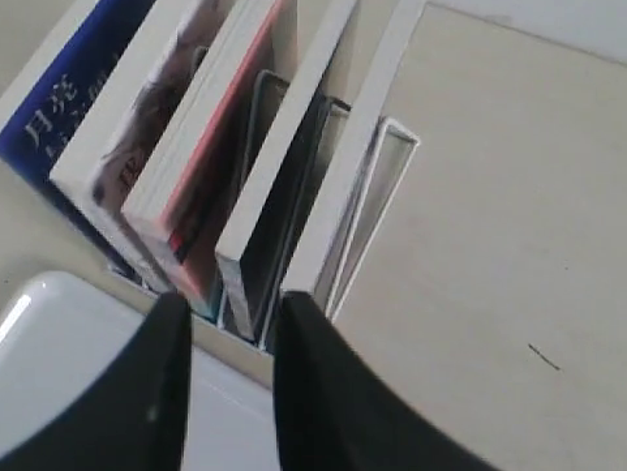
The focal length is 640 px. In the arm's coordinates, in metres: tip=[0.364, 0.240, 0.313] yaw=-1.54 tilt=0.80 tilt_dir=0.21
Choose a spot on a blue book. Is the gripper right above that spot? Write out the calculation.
Blue book: pixel (78, 78)
Spot straight below the gripper: (316, 426)
Error right in the image ≈ -0.091 m
Error up in the image ≈ 0.134 m
Image right, in the arm's axes = (cos(yaw), sin(yaw)) = (cos(-1.54), sin(-1.54)) = (0.031, -1.000)
Image up, in the arm's axes = (-sin(yaw), cos(yaw)) = (1.000, 0.031)
Move = error right · image right + error up · image up = -0.091 · (0.031, -1.000) + 0.134 · (1.000, 0.031) = (0.131, 0.095) m
Target = tip + move = (0.364, 0.240) + (0.131, 0.095) = (0.495, 0.335) m
Distance to move = √(0.131² + 0.095²) = 0.162 m
Lined up (within 0.02 m)? 0.162 ≥ 0.02, so no
